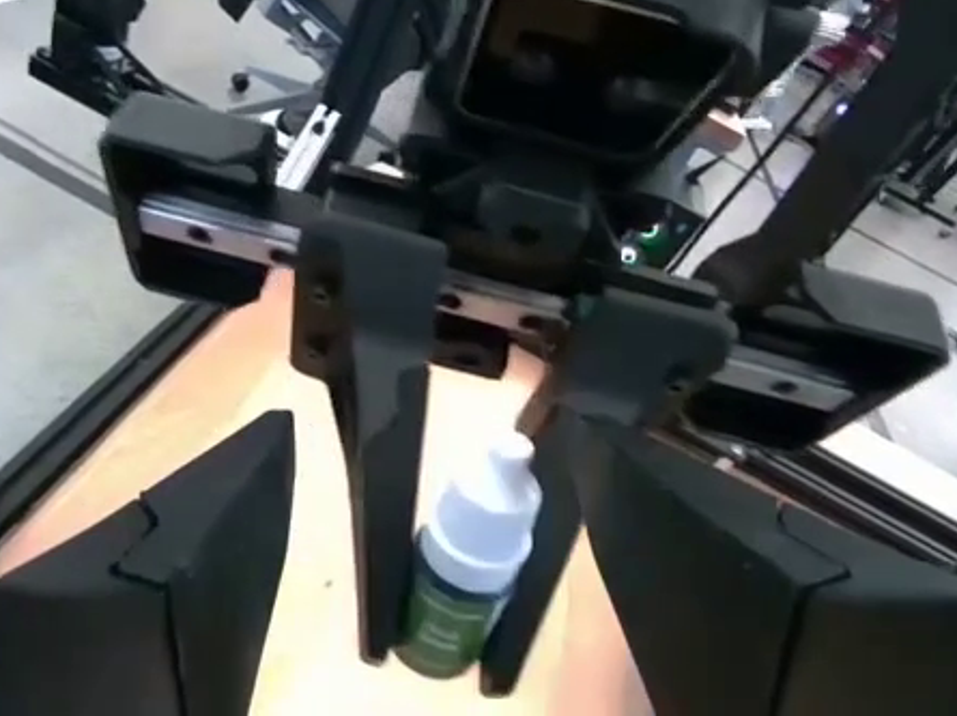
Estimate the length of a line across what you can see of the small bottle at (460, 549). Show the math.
Actual span ≈ 1.6 cm
Edges: (423, 531), (516, 576)
Apparent span = sqrt((516 - 423)^2 + (576 - 531)^2) = 103 px
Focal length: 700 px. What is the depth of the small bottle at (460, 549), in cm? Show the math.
Depth = focal length * actual span / apparent span = 700 * 1.6 / 103 = 10.9 cm
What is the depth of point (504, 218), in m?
0.145
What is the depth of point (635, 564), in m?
0.087
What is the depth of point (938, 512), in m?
0.636
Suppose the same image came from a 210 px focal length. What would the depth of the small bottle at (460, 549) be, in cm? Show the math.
Depth = focal length * actual span / apparent span = 210 * 1.6 / 103 = 3.3 cm
